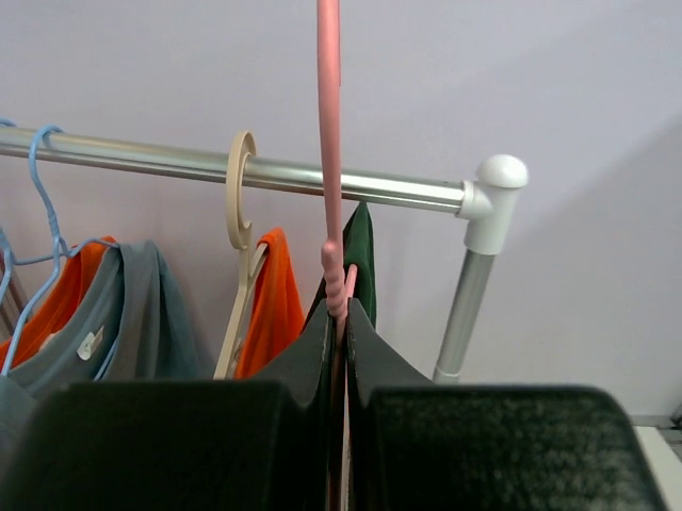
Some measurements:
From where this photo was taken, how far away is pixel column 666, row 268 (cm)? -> Around 63.9 cm
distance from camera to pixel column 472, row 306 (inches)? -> Around 12.2 in
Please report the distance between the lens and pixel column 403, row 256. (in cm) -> Around 60.1 cm
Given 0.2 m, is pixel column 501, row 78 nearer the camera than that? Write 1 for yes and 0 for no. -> 0
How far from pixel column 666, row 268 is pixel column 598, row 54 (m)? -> Around 0.366 m
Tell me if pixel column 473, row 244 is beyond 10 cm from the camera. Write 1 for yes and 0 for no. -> 1
